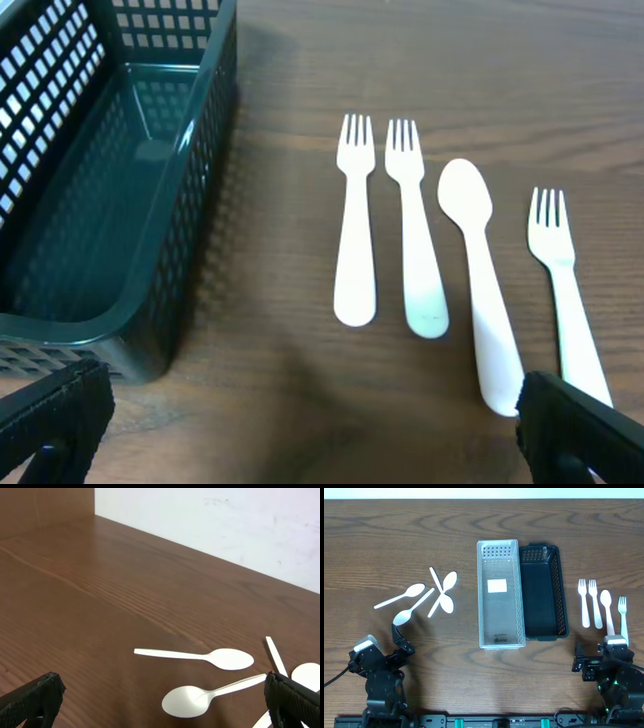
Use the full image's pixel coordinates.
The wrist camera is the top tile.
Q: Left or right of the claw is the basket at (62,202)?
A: Left.
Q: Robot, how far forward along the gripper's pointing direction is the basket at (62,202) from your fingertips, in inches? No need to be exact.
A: 7 in.
